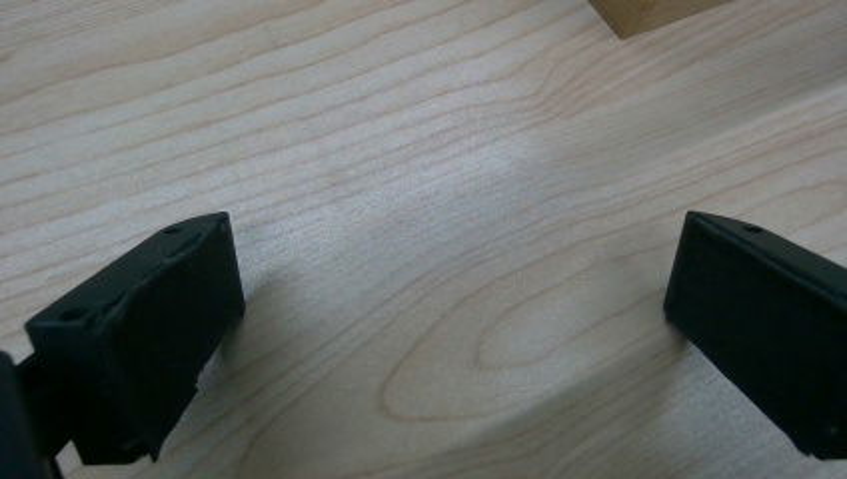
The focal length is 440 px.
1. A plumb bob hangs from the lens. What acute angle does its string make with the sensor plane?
69 deg
